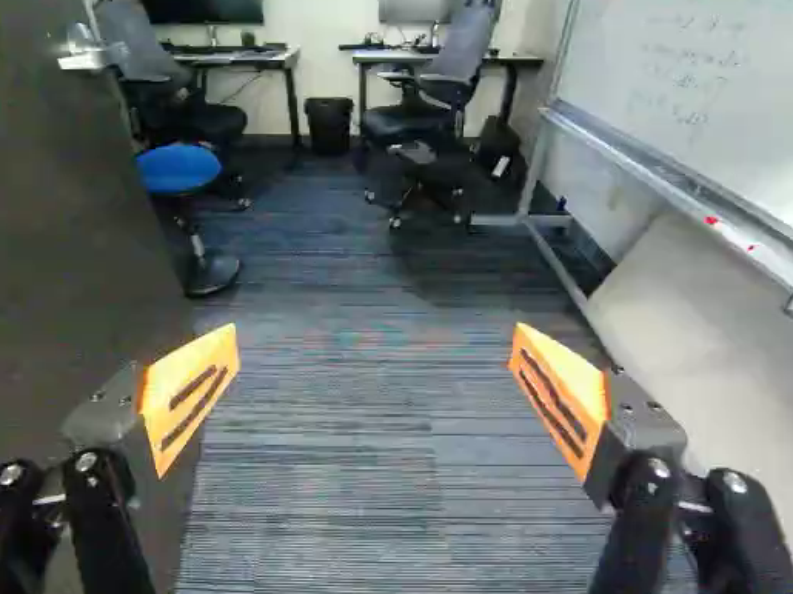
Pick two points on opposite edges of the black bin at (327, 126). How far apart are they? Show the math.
Real size ≈ 31.5 cm
Edge pixels: (310, 126), (350, 126)
Size in the image = 350 - 310 = 40 px
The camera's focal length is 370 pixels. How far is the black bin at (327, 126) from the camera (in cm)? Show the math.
Depth = focal length · real size / size in the image = 370 · 31.5 / 40 = 291.4 cm
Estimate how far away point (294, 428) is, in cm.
110.1
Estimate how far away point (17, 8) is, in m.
0.49
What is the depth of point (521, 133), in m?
2.70
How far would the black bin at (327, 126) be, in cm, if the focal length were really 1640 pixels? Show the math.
Depth = focal length · real size / size in the image = 1640 · 31.5 / 40 = 1291.5 cm
